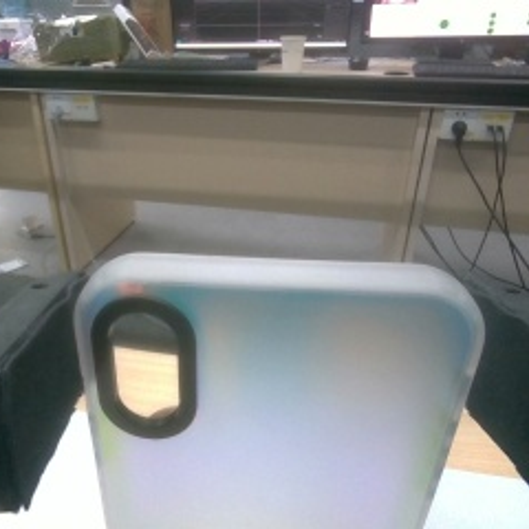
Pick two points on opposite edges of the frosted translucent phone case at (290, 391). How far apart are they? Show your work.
Actual size: about 6.5 cm
Edge pixels: (87, 391), (466, 391)
Size in the image = 466 - 87 = 379 px
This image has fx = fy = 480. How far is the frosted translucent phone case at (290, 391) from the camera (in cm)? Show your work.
Distance = focal length * actual size / size in the image = 480 * 6.5 / 379 = 8.2 cm
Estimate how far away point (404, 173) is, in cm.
141.5
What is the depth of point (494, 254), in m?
1.539
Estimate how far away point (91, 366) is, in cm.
8.2
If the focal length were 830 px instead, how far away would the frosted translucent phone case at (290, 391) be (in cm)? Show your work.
Distance = focal length * actual size / size in the image = 830 * 6.5 / 379 = 14.2 cm
